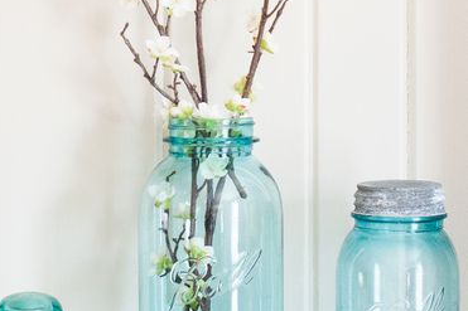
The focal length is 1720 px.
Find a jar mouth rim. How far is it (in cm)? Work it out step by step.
Location: (211, 141)
Edge pixels: (163, 141), (257, 141)
Apparent size = 257 − 163 = 94 px
Actual size ≈ 7.2 cm
Distance = focal length × actual size ÷ apparent size = 1720 × 7.2 ÷ 94 = 131.7 cm
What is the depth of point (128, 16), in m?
1.424
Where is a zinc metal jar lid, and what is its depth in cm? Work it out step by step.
Location: (400, 199)
Edge pixels: (355, 199), (444, 199)
Apparent size = 444 − 355 = 89 px
Actual size ≈ 6.8 cm
Distance = focal length × actual size ÷ apparent size = 1720 × 6.8 ÷ 89 = 131.4 cm
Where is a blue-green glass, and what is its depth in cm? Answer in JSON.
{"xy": [211, 275], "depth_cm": 132.5}
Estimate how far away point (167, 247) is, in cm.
134.7
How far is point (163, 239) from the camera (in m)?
1.352
